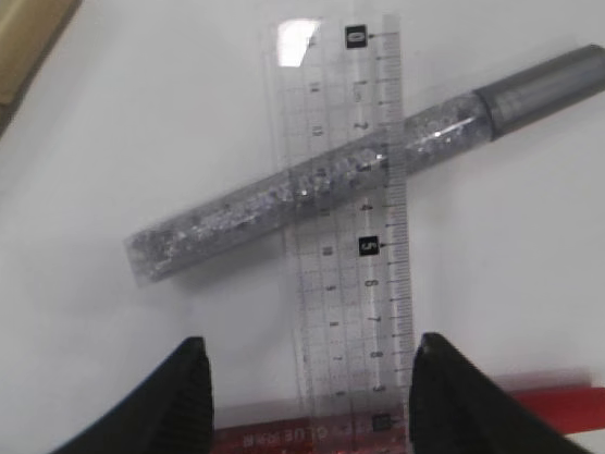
The up/down move of the end effector in its own frame that lines it up with the silver glue pen at pixel (247, 215) is 2.4 cm up.
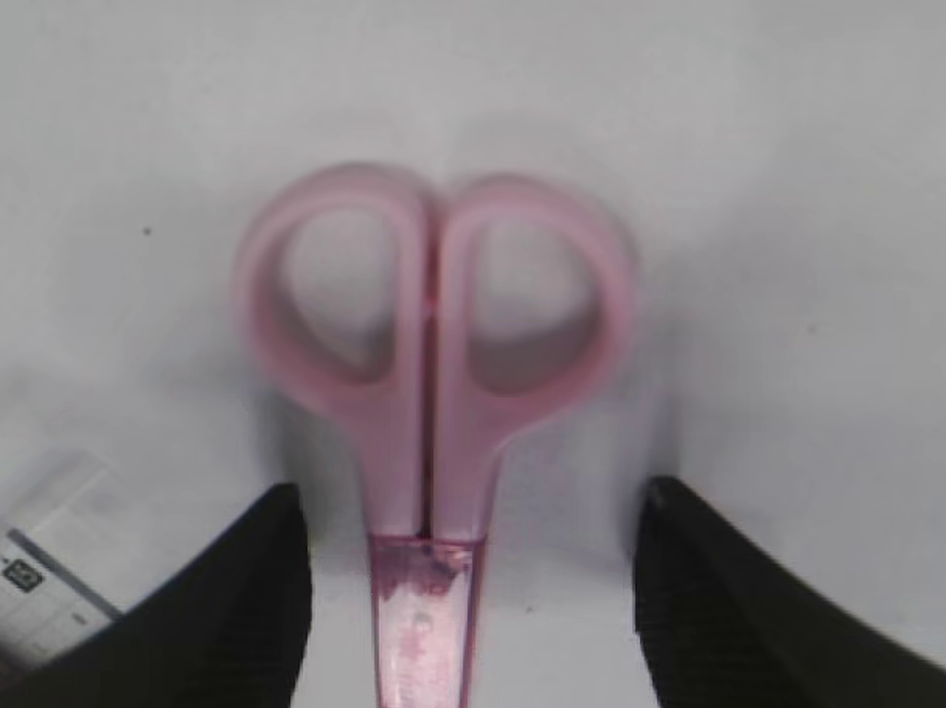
The up/down move of the end effector in its own frame that lines it up with the pink scissors at pixel (434, 421) is 1.6 cm up.
